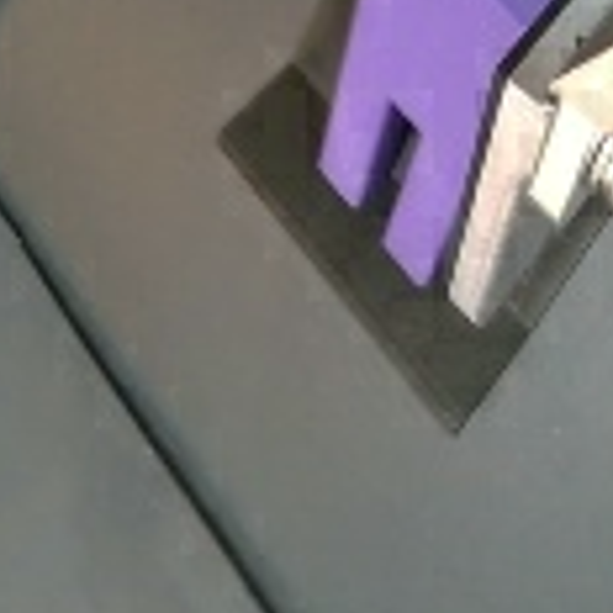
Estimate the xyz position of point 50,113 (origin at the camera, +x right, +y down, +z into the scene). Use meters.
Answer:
(-0.127, -0.071, 0.396)

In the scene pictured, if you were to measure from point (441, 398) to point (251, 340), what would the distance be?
0.340 ft

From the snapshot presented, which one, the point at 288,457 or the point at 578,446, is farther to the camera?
the point at 288,457

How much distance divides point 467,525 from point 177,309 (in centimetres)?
14.4

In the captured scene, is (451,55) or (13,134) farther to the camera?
(13,134)

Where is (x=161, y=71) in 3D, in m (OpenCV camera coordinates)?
(-0.065, -0.079, 0.362)

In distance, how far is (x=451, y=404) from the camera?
284 millimetres

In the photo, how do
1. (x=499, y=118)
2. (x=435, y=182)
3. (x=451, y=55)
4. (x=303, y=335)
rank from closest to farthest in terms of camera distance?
(x=499, y=118), (x=451, y=55), (x=435, y=182), (x=303, y=335)

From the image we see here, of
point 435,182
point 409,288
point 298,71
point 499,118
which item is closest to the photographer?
point 499,118

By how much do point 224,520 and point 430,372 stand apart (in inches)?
5.30

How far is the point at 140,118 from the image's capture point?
371 millimetres

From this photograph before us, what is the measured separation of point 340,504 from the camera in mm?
351

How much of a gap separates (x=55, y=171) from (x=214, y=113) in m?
0.098

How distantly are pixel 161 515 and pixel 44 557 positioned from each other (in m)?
0.053

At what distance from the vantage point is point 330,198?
30.5 centimetres

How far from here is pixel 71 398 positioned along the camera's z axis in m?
0.386

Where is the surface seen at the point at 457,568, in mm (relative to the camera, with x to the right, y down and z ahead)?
(58, 75, 331)

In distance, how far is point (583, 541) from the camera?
12.08 inches

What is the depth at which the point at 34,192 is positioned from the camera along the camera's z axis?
0.408 meters

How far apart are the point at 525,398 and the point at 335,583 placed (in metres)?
0.104

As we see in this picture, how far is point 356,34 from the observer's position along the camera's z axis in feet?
0.846

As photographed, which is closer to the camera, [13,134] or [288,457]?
[288,457]

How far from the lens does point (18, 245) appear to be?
409 millimetres
